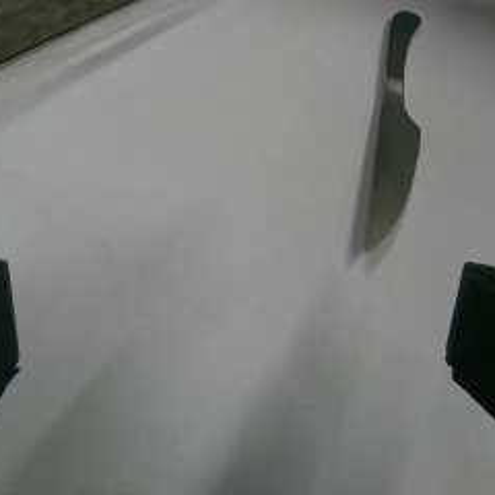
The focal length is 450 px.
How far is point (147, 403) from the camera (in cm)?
12.2
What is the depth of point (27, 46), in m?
0.21
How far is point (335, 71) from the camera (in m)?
0.25
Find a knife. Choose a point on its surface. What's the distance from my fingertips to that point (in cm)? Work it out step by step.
Where the fingertips would meet: at (230, 277), depth ≈ 11.4 cm
Knife: at (397, 151), depth ≈ 20.3 cm
Forward = object depth − fingertip depth = 20.3 − 11.4 = 8.9 cm
Right of the fingertips ≈ 8.4 cm
Down from the fingertips ≈ -5.1 cm
Total distance = √(forward² + right² + down²) = √(8.9² + 8.4² + (-5.1)²) = 13.3 cm
